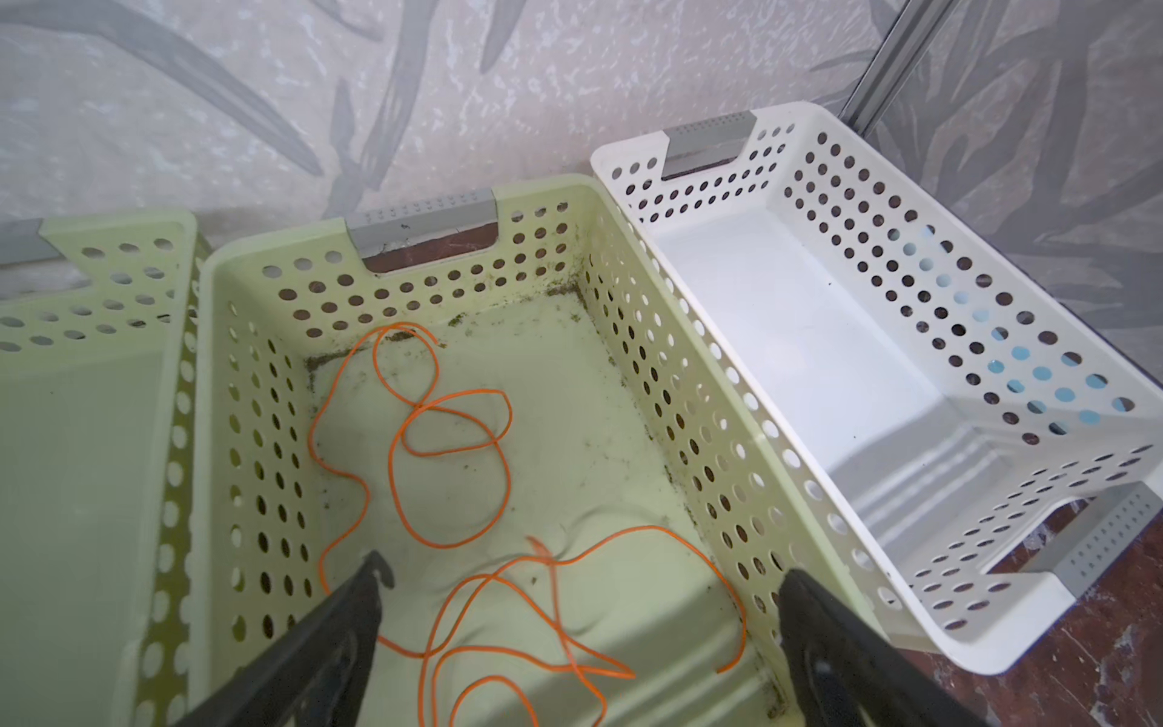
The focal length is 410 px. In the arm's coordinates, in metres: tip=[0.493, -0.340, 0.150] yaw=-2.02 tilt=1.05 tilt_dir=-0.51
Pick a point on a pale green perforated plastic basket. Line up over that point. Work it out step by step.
Pale green perforated plastic basket: pixel (636, 443)
Where the gripper would land: (550, 626)
Gap right in the image ≈ 0.051 m
Gap up in the image ≈ 0.091 m
Image right, in the arm's axes = (cos(yaw), sin(yaw)) = (cos(-2.02), sin(-2.02)) = (-0.434, -0.901)
Image up, in the arm's axes = (-sin(yaw), cos(yaw)) = (0.901, -0.434)
Move = gap right · image right + gap up · image up = 0.051 · (-0.434, -0.901) + 0.091 · (0.901, -0.434) = (0.060, -0.085) m
Goal = tip + move = (0.493, -0.340) + (0.060, -0.085) = (0.553, -0.425) m
Distance to move = √(0.060² + (-0.085)²) = 0.104 m
Already lined up (within 0.02 m)? 0.104 ≥ 0.02, so no
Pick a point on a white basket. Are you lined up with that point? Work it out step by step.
White basket: pixel (858, 306)
Where the gripper would land: (550, 626)
Gap right in the image ≈ 0.244 m
Gap up in the image ≈ 0.205 m
Image right, in the arm's axes = (cos(yaw), sin(yaw)) = (cos(-2.02), sin(-2.02)) = (-0.434, -0.901)
Image up, in the arm's axes = (-sin(yaw), cos(yaw)) = (0.901, -0.434)
Move = gap right · image right + gap up · image up = 0.244 · (-0.434, -0.901) + 0.205 · (0.901, -0.434) = (0.079, -0.309) m
Goal = tip + move = (0.493, -0.340) + (0.079, -0.309) = (0.572, -0.649) m
Distance to move = √(0.079² + (-0.309)²) = 0.319 m
Lined up (within 0.02 m)? 0.319 ≥ 0.02, so no
